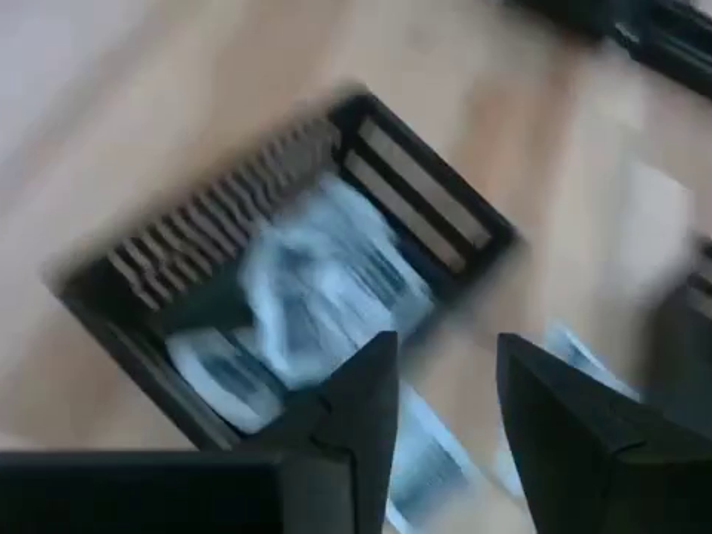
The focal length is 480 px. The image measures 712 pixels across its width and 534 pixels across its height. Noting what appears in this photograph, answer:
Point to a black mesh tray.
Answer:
(203, 310)

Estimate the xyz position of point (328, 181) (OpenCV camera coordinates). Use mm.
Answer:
(-14, -45, 257)

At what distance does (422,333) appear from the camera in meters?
0.21

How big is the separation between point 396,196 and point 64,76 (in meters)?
0.19

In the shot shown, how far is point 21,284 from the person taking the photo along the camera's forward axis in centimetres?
22.6

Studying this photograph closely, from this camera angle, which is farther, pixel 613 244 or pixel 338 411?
pixel 613 244

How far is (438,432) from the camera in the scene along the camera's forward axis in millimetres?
227

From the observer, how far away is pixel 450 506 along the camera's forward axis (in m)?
0.21

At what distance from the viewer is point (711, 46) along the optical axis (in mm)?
381

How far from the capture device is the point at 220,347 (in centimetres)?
21.9

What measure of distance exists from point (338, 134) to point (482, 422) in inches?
6.34

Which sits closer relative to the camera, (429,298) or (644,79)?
(429,298)

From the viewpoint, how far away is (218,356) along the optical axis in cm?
21.5

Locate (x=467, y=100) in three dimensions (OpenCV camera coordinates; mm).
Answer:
(77, -115, 324)

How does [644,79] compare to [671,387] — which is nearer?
[671,387]

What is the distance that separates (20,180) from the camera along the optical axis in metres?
0.24

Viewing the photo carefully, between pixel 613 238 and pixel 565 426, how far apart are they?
0.896 feet
